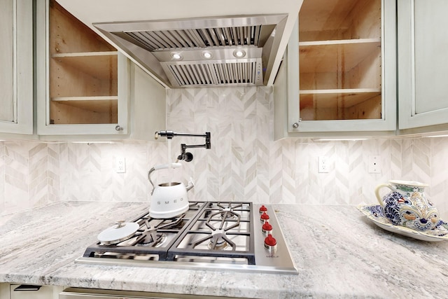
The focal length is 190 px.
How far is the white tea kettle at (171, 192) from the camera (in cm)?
90.5
